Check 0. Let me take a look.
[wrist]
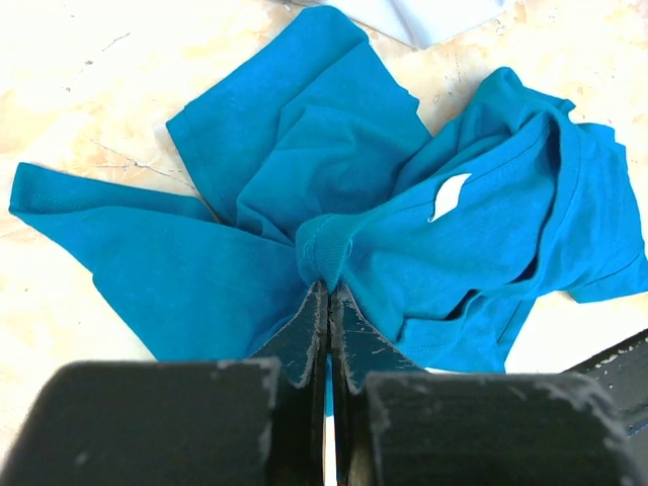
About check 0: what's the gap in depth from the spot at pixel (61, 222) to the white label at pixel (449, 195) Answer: 2.9 cm
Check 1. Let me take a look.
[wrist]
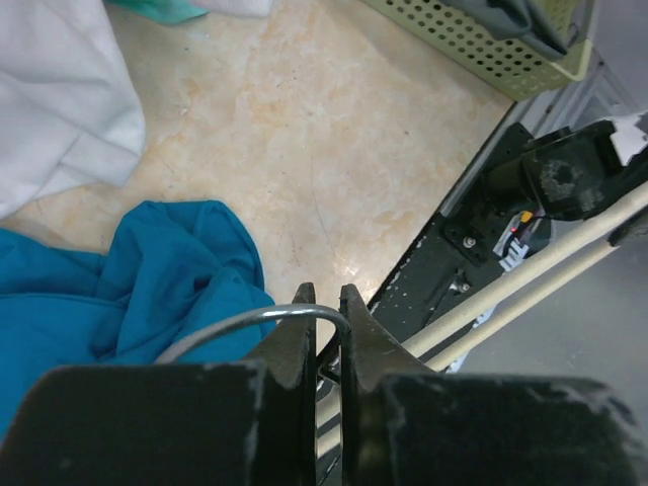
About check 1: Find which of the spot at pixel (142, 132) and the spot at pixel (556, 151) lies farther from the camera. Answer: the spot at pixel (556, 151)
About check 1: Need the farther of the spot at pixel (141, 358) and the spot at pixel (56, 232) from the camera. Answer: the spot at pixel (56, 232)
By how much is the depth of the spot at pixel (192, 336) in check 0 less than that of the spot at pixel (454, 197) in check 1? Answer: 28.4 cm
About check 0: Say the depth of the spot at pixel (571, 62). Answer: 32.4 cm
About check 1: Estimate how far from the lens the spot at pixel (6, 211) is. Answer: 30.4 cm
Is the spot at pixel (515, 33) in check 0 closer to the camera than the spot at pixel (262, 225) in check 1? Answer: yes
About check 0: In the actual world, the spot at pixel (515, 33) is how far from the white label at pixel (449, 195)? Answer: 18.3 cm
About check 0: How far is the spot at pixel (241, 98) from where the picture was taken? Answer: 21.3 cm
